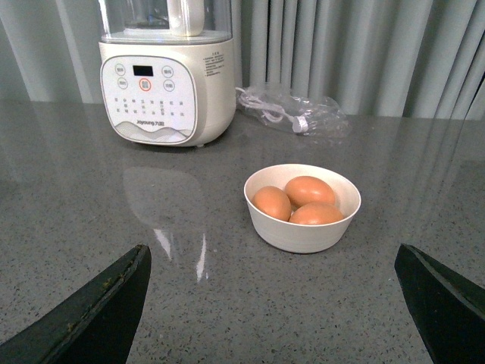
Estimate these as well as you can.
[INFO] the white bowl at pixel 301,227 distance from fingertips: 17 centimeters
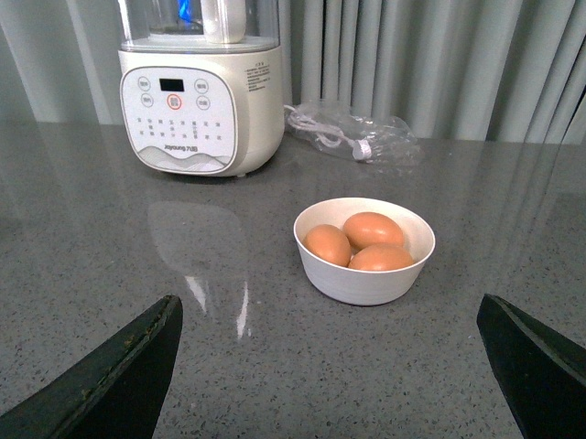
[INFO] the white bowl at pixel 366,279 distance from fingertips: 18 centimeters
